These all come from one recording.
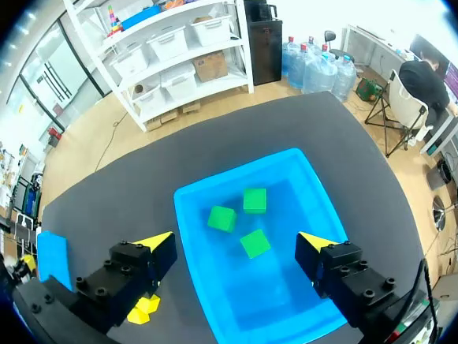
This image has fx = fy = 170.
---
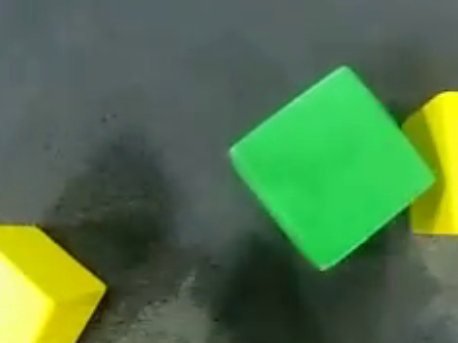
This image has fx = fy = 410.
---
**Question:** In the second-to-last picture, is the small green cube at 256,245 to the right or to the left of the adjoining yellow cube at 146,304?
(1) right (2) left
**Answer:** (1) right

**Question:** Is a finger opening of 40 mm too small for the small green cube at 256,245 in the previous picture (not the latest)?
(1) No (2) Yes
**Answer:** (1) No

